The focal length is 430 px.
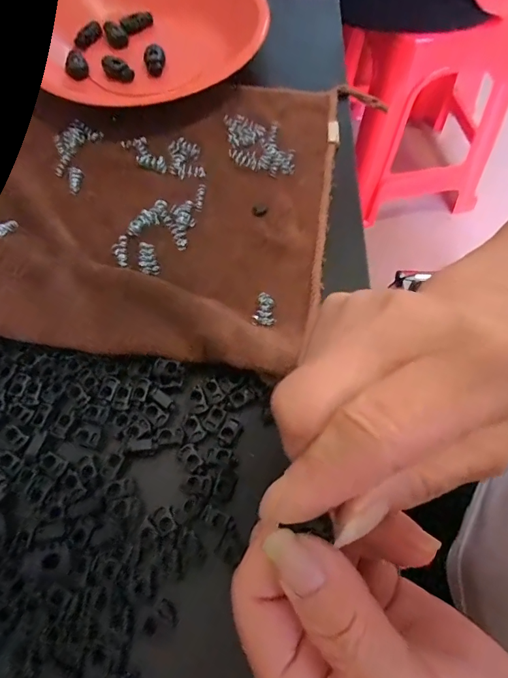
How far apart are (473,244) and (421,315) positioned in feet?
4.31

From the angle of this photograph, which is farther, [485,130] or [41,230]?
[485,130]

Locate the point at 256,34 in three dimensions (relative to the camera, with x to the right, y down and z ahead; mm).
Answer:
(2, -237, 332)

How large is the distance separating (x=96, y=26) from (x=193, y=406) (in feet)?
1.15

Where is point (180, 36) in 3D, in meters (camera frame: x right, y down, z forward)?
(-0.061, -0.253, 0.356)

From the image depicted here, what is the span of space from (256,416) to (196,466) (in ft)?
0.13

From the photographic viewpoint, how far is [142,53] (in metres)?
0.35

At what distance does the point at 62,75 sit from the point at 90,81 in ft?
0.07

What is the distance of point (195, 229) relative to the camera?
0.894ft

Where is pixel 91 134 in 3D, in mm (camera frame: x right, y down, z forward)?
(-118, -149, 309)

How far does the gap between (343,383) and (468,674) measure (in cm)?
10.3

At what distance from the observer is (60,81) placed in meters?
0.34

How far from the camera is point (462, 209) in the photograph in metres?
1.19

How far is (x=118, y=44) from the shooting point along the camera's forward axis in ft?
1.18

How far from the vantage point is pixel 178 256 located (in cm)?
26.5

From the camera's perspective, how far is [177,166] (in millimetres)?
296

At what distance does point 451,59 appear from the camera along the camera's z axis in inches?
34.12

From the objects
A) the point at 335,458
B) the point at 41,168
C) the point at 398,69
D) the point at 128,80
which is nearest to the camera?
the point at 335,458

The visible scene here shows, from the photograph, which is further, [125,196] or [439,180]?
[439,180]

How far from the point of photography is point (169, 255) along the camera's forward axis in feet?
0.87

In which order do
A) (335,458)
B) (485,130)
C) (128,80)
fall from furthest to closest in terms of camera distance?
(485,130) → (128,80) → (335,458)

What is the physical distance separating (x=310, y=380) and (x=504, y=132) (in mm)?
1285

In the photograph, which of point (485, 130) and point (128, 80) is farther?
point (485, 130)
